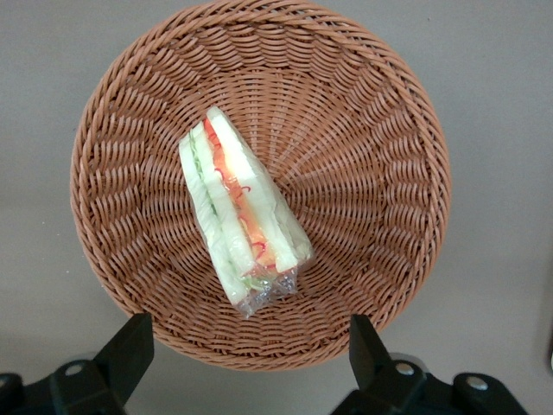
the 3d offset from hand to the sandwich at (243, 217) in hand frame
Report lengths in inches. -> Looks like 0.4 inches to the left, 1.6 inches up and 2.1 inches forward.
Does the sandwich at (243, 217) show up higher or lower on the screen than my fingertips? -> The sandwich at (243, 217) is higher in the photo.
